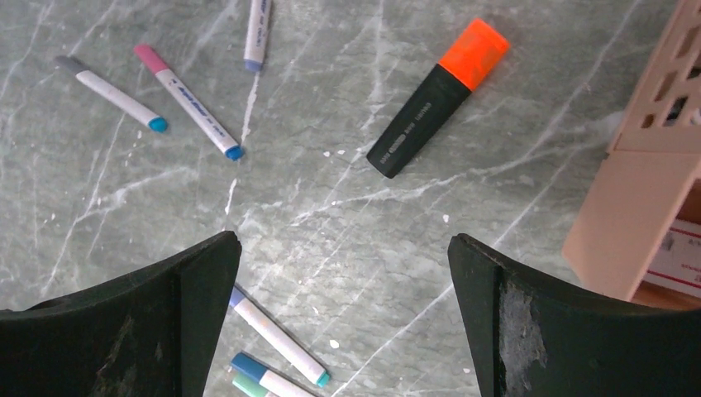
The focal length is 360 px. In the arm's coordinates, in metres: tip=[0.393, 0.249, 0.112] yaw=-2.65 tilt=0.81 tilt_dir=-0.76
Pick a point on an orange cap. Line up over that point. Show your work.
Orange cap: at (478, 50)
Going straight down, the gripper lands at: (396, 207)
Gap right in the image ~ 0.051 m
Gap up in the image ~ 0.094 m
Image right, in the arm's axes = (cos(yaw), sin(yaw)) = (cos(-2.65), sin(-2.65)) = (-0.882, -0.472)
Image up, in the arm's axes = (-sin(yaw), cos(yaw)) = (0.472, -0.882)
Move = gap right * image right + gap up * image up = 0.051 * (-0.882, -0.472) + 0.094 * (0.472, -0.882) = (-0.001, -0.107) m
Target = tip + move = (0.393, 0.249) + (-0.001, -0.107) = (0.392, 0.142) m
Length of the move = sqrt((-0.001)**2 + (-0.107)**2) = 0.107 m
Lined up to begin with (within 0.02 m)? 0.107 >= 0.02, so no
